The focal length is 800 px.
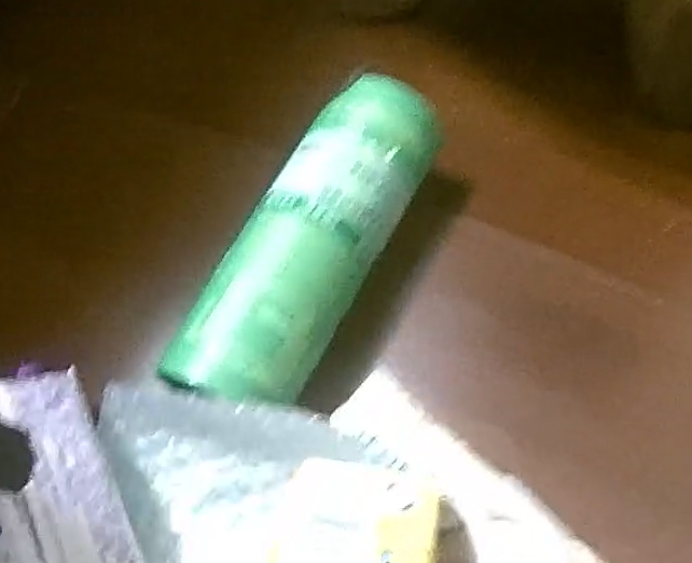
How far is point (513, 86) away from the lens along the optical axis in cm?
38.9

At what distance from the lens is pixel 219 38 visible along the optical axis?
0.435 m

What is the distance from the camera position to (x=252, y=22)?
1.431ft

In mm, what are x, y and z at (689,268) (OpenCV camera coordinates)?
(150, -10, 331)

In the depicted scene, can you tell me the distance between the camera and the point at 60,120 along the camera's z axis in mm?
426

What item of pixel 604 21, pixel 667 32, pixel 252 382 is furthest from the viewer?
pixel 604 21

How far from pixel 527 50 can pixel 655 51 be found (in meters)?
0.074

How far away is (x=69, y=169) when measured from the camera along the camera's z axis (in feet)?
1.334

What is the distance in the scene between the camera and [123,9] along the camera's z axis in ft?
1.514

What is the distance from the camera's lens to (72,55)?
0.449 metres

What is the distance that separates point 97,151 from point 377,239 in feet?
0.601

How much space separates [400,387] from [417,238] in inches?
2.75

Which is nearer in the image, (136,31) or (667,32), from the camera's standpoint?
(667,32)

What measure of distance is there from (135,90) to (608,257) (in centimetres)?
26.3

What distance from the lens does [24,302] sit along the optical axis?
372mm

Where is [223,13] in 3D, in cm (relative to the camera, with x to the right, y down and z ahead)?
(-7.0, -15.6, 44.4)

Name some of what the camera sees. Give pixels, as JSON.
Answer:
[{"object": "purple carton", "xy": [49, 509]}]

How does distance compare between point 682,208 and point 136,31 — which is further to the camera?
point 136,31
